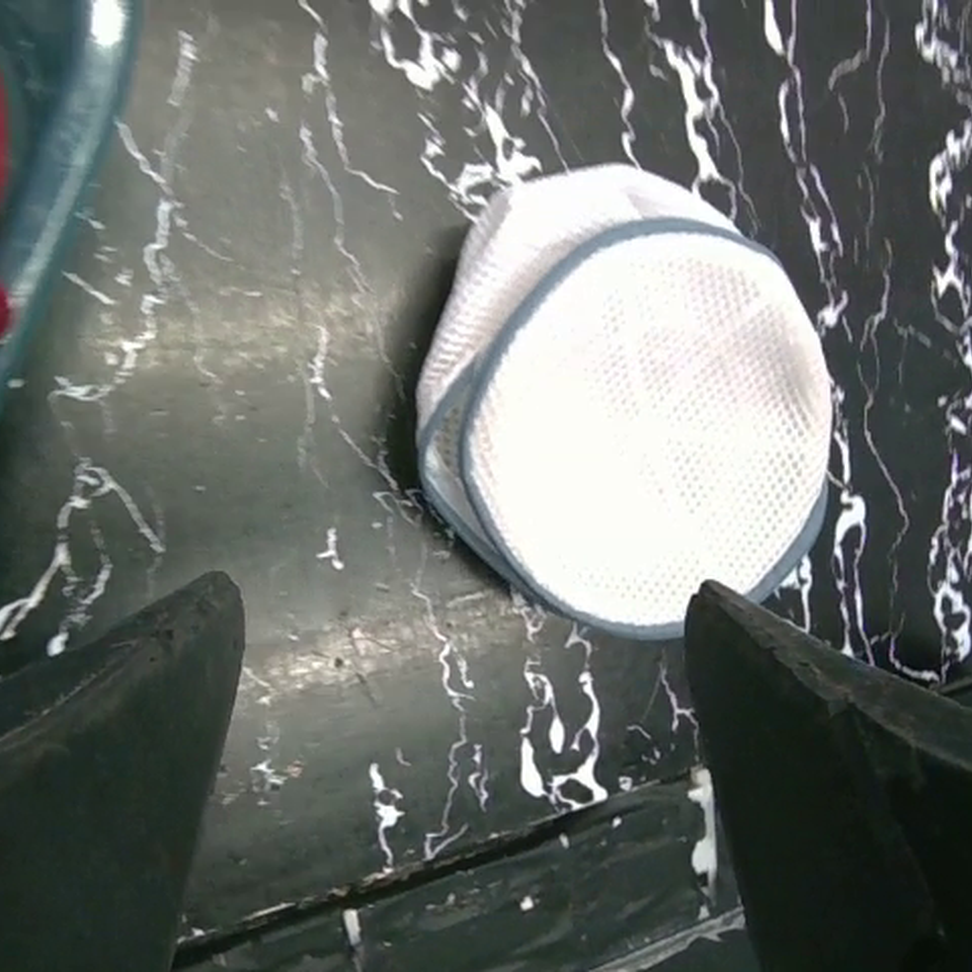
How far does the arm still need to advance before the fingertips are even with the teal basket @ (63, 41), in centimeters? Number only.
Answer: 15.4
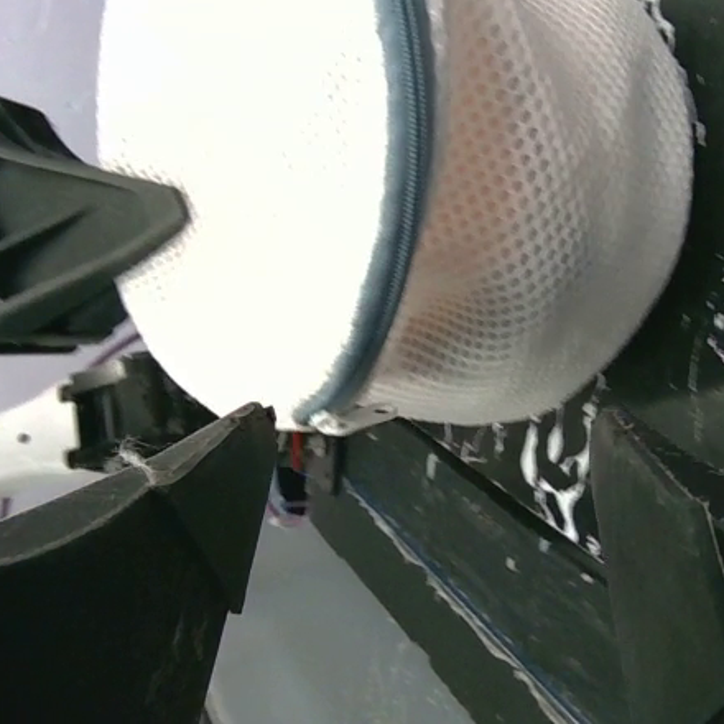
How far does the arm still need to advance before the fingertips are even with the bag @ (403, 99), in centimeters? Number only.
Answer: 4.6
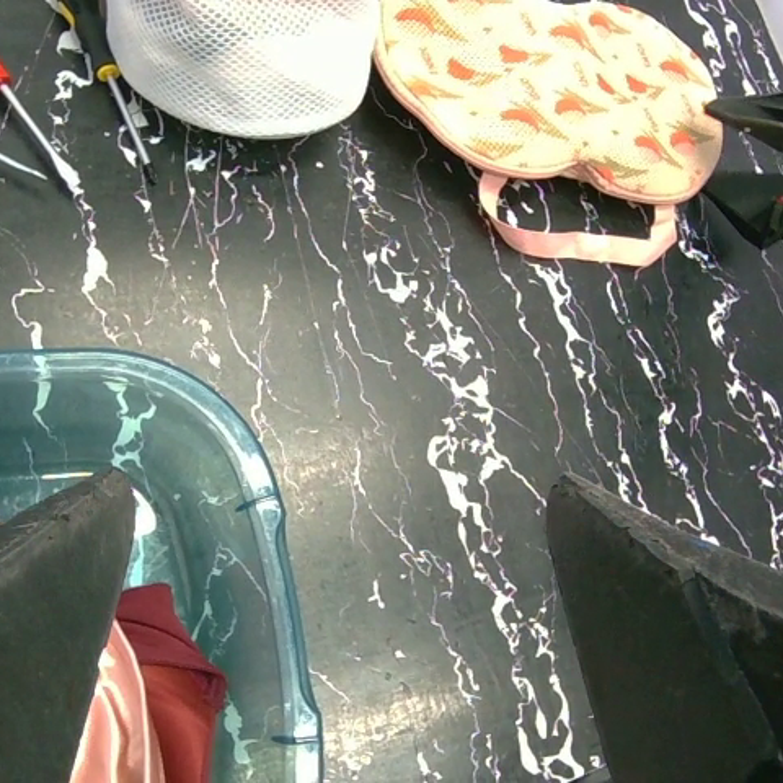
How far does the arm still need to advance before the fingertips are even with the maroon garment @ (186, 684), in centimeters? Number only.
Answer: 2.4
